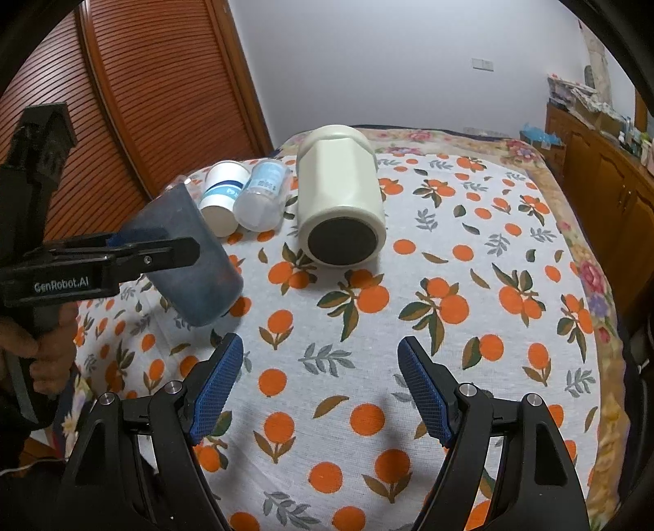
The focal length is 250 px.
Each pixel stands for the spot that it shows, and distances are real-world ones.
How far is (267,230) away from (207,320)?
0.454 feet

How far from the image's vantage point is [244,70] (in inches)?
64.67

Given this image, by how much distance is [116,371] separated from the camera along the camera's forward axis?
0.18 m

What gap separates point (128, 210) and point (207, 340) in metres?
0.85

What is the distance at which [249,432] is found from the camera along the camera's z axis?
0.14 m

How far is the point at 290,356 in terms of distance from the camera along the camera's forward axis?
174 millimetres

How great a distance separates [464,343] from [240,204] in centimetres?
24.9

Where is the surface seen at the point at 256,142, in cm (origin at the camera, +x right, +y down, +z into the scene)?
(-37.0, -74.1, 128.6)

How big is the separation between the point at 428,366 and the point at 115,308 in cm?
35.6

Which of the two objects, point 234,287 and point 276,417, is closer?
point 276,417

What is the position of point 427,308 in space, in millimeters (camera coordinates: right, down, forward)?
(81, 28, 178)

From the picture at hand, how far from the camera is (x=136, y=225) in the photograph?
0.13 meters

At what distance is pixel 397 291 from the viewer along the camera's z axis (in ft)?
0.64

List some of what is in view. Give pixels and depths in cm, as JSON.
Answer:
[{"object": "orange-print tablecloth", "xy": [408, 326], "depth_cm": 17.1}]

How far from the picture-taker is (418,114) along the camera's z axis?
5.470 feet

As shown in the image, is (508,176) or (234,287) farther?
(508,176)

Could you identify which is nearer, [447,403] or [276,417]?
[447,403]

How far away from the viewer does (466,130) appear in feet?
5.23
